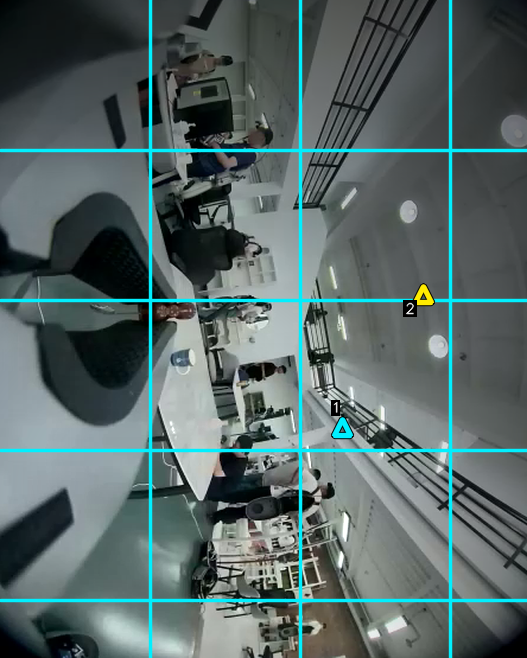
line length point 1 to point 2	3.7 metres
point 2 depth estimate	3.6 metres
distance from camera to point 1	3.0 metres
